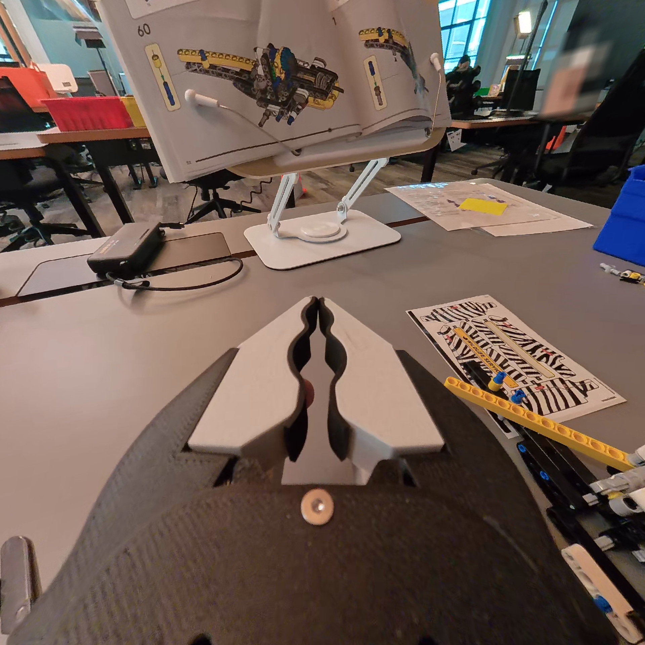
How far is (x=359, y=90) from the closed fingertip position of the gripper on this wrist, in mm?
242

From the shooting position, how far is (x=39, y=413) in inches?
8.10

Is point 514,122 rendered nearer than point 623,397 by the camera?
No

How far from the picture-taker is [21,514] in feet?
0.511

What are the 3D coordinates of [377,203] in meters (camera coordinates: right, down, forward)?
(0.115, -0.252, 0.570)

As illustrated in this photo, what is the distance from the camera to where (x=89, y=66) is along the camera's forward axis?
441.9cm

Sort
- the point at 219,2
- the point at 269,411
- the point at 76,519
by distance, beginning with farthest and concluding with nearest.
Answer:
the point at 219,2
the point at 76,519
the point at 269,411

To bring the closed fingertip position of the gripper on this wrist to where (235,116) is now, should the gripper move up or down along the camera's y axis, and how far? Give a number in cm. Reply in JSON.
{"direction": "up", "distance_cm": 16.0}

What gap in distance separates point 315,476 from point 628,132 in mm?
2842

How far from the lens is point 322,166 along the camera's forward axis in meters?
0.291

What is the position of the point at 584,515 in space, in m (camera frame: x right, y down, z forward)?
(0.145, 0.107, 0.150)

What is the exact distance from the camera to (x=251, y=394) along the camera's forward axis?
0.254 ft

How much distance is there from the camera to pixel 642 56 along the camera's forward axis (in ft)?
4.564

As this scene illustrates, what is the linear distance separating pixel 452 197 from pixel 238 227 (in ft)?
1.493

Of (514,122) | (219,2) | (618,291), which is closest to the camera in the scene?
(219,2)

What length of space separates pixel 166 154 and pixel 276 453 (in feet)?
0.896

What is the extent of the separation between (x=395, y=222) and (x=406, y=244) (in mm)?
91

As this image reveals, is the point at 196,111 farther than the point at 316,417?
Yes

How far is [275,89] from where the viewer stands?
0.232 metres

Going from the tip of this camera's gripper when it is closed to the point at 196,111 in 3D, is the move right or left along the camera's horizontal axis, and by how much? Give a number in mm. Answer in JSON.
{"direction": "left", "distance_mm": 105}

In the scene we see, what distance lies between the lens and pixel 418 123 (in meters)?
0.319

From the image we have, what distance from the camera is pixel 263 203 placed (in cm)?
279.5

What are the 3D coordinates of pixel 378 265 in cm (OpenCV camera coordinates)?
(7.7, -7.8, 37.0)

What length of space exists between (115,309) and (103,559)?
12.90 inches

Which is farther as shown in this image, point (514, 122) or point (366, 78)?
point (514, 122)

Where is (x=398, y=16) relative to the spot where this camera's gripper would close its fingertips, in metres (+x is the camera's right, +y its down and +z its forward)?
(0.071, -0.272, 0.101)

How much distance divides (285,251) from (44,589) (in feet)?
1.193
